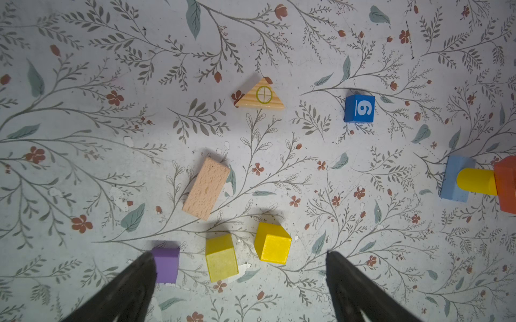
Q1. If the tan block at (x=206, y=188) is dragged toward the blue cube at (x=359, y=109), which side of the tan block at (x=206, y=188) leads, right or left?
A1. right

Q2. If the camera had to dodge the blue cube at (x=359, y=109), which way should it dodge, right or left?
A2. left

